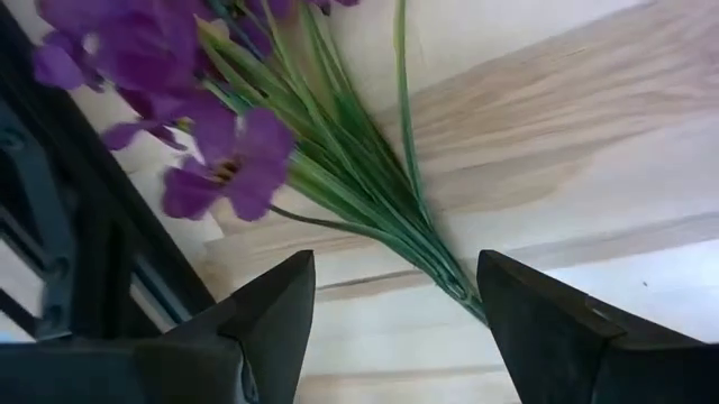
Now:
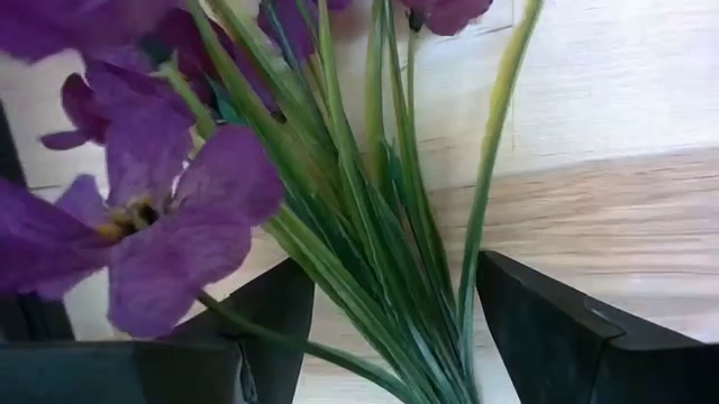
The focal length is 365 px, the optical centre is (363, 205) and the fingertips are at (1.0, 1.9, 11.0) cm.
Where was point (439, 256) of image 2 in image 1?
[392, 158]
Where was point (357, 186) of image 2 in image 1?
[326, 126]
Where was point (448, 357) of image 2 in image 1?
[415, 221]
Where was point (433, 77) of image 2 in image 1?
[348, 39]
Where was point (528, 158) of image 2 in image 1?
[439, 72]
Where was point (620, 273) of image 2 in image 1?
[525, 138]
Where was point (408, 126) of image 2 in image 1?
[344, 77]
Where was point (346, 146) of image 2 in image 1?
[311, 102]
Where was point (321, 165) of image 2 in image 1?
[299, 118]
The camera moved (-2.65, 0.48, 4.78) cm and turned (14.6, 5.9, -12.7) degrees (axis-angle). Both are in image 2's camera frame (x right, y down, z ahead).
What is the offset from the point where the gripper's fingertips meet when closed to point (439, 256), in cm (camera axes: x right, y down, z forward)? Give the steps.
In image 1: (392, 158)
Lens distortion: small
Without the rotation = (392, 158) rotated by (-14.6, -5.9, 12.7) degrees = (354, 254)
Disparity in x = 354 - 439 = -85 px
Pixels from centre = 354 - 363 = -9 px
Depth = (focal length * move right - pixels from centre * move ahead) / disparity = (365 * (-2.65) - (-9) * 4.78) / (-85) = (-967.25 - (-43.02)) / (-85) = -924.23 / (-85) = 10.9 cm
Right of the camera = (x - centre x) * depth / focal length = (439 - 363) * 10.9 / 365 = 2.3 cm
Down from the camera = (y - centre y) * depth / focal length = (256 - 205) * 10.9 / 365 = 1.5 cm
Offset = (right, down, depth) - fingertips = (2.3, 1.5, 10.9) - (1.0, 1.9, 11.0) = (1.3, -0.4, -0.1) cm
Would the fingertips close on that exact spot? yes
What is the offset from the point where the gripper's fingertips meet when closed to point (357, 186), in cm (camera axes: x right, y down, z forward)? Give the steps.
In image 1: (326, 126)
Lens distortion: small
Without the rotation = (326, 126) rotated by (-14.6, -5.9, 12.7) degrees = (297, 209)
Disparity in x = 297 - 357 = -60 px
Pixels from centre = 297 - 363 = -66 px
Depth = (focal length * move right - pixels from centre * move ahead) / disparity = (365 * (-2.65) - (-66) * 4.78) / (-60) = (-967.25 - (-315.48)) / (-60) = -651.77 / (-60) = 10.9 cm
Right of the camera = (x - centre x) * depth / focal length = (357 - 363) * 10.9 / 365 = -0.2 cm
Down from the camera = (y - centre y) * depth / focal length = (186 - 205) * 10.9 / 365 = -0.6 cm
Offset = (right, down, depth) - fingertips = (-0.2, -0.6, 10.9) - (1.0, 1.9, 11.0) = (-1.2, -2.5, -0.1) cm
Would the fingertips close on that exact spot? no
